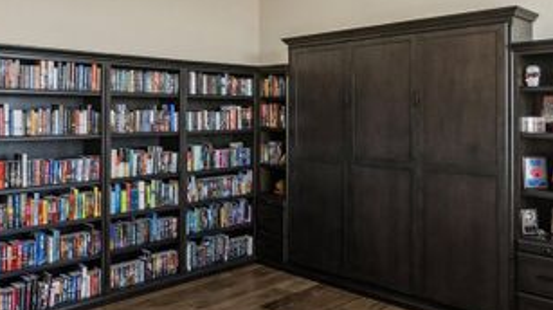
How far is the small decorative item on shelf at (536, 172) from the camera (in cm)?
377.9
